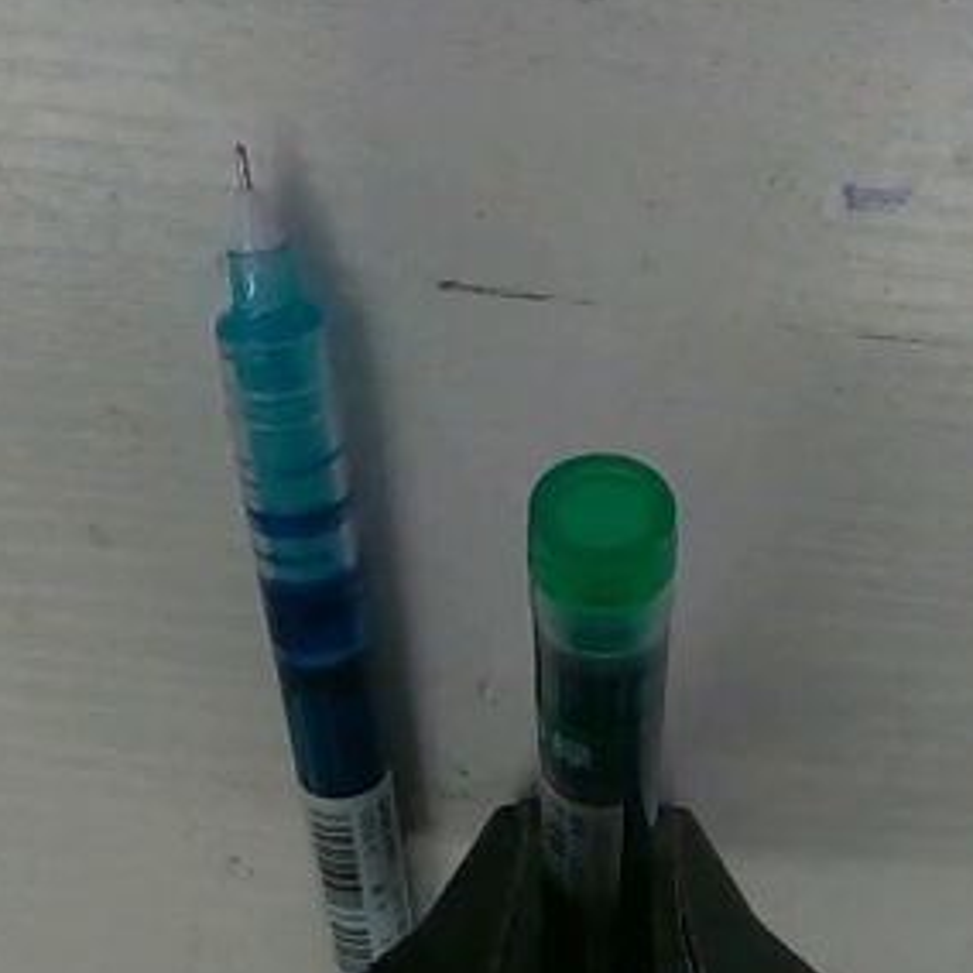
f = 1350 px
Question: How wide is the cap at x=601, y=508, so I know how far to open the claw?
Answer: Somewhere near 0.010 meters.

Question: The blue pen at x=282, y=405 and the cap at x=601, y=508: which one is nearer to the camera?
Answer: It's the cap.

